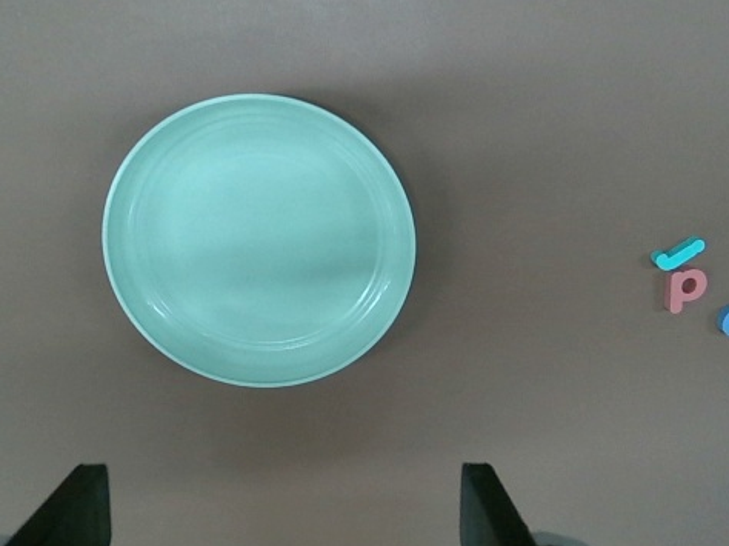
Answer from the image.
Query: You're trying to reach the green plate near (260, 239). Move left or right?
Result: left
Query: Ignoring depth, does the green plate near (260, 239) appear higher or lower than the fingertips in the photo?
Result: higher
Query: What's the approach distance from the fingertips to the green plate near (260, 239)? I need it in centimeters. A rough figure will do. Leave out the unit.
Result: 24
